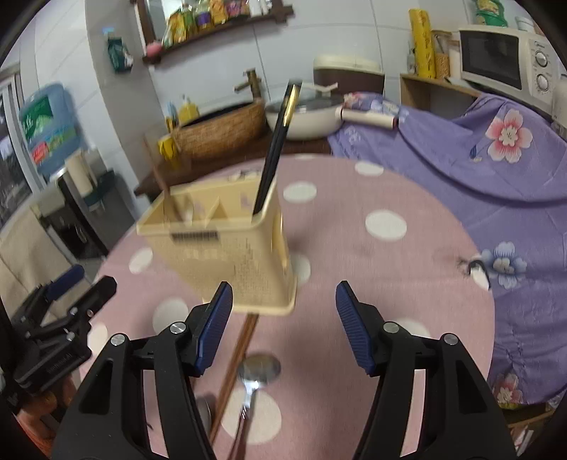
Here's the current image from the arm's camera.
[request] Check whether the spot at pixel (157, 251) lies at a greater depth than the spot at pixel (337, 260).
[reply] No.
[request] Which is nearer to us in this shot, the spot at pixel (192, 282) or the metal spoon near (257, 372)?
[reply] metal spoon near (257, 372)
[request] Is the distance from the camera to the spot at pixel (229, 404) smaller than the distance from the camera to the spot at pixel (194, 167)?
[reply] Yes.
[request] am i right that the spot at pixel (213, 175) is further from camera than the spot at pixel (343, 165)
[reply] Yes.
